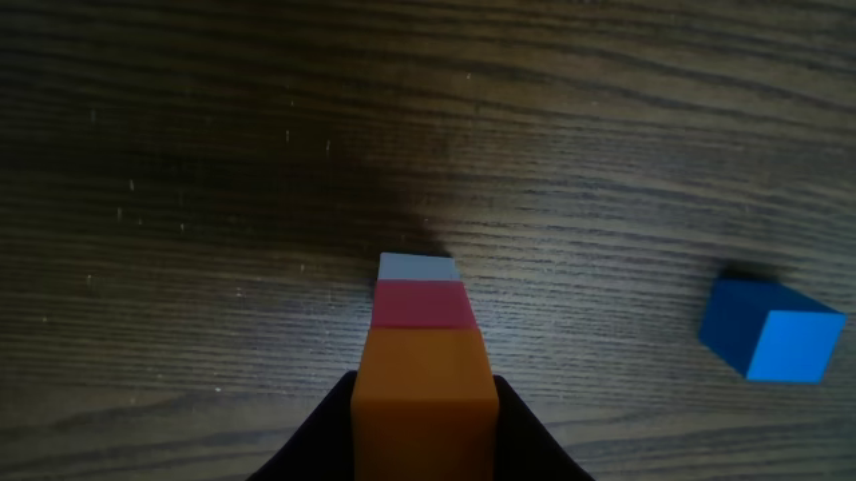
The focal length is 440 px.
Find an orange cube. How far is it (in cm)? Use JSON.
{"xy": [423, 400], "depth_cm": 7.8}
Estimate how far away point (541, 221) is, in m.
0.150
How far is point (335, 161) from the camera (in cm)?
14.1
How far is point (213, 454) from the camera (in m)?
0.173
